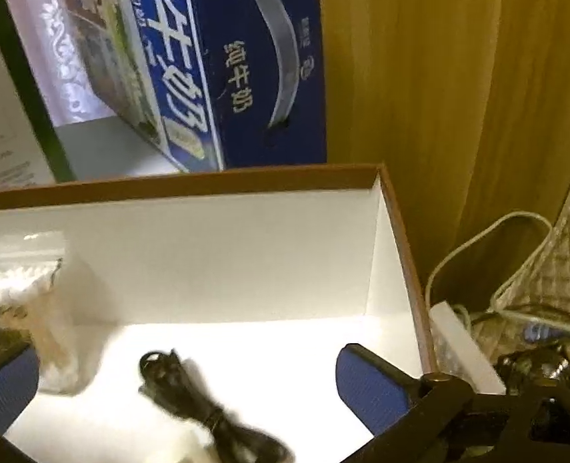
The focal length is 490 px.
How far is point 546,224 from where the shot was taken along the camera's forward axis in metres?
0.692

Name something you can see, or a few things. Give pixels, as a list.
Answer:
- black usb cable (216, 418)

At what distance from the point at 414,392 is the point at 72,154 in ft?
1.370

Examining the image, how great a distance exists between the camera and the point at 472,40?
1.602 ft

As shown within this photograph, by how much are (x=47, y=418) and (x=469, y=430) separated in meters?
0.253

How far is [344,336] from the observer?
288mm

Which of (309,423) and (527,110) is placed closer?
(309,423)

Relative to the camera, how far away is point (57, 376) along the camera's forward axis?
0.254m

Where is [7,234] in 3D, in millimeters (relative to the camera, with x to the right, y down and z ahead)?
(-146, 2, 235)

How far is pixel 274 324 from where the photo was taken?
294 millimetres

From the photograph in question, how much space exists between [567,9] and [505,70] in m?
0.115

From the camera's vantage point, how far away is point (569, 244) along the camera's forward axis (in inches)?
22.96

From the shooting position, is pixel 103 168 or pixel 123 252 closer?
pixel 123 252

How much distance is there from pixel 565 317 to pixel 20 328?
2.114 feet

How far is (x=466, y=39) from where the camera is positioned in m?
0.486

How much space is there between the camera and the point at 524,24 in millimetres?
482

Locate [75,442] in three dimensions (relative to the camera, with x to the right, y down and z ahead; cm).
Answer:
(-11.3, 12.0, 24.4)

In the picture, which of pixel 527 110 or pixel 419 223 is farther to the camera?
pixel 419 223
